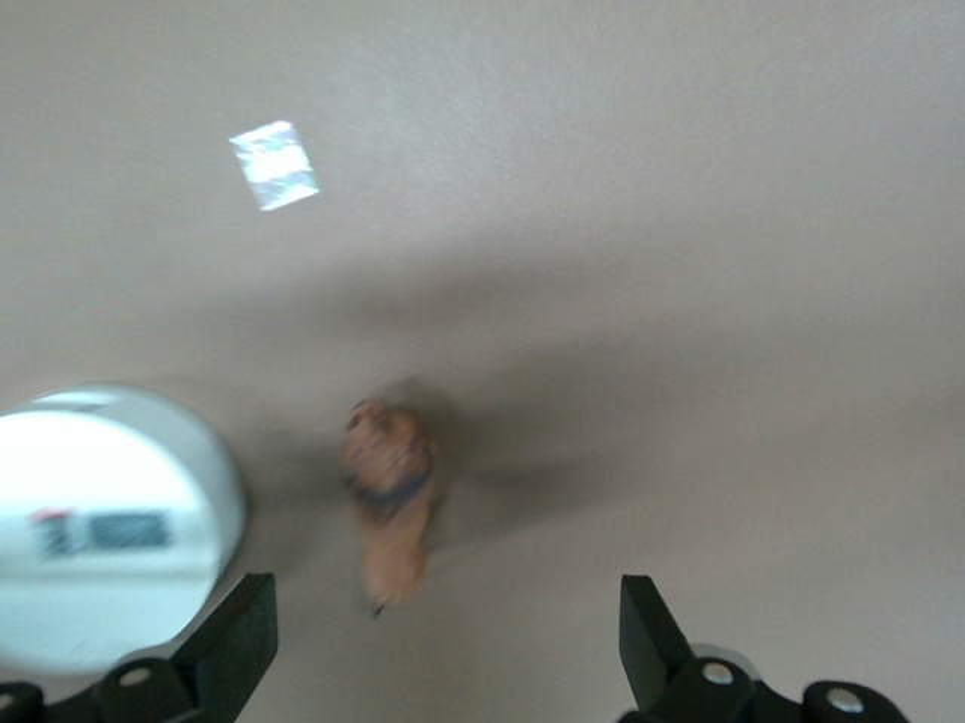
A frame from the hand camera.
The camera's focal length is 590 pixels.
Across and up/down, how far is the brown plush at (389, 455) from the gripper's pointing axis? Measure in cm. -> left by 2.4 centimetres / up by 2.8 centimetres
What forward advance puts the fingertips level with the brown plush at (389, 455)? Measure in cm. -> 4.2 centimetres
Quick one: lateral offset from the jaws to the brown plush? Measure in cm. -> left by 2.4 centimetres
